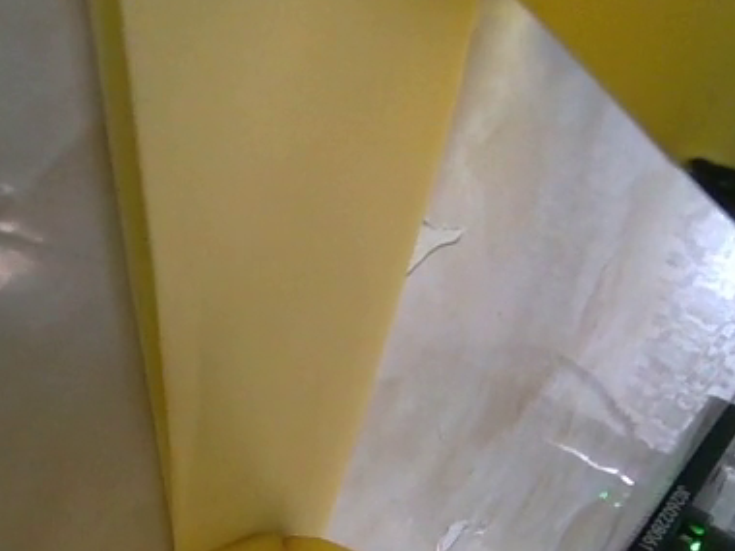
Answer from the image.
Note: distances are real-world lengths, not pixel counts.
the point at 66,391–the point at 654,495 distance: 31.1 centimetres
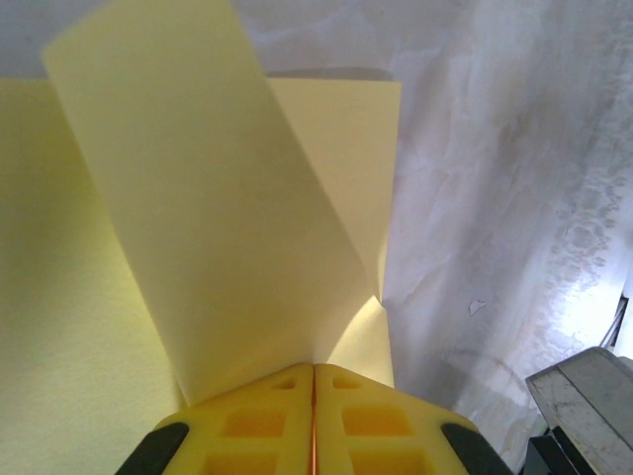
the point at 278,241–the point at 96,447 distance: 4.5 centimetres
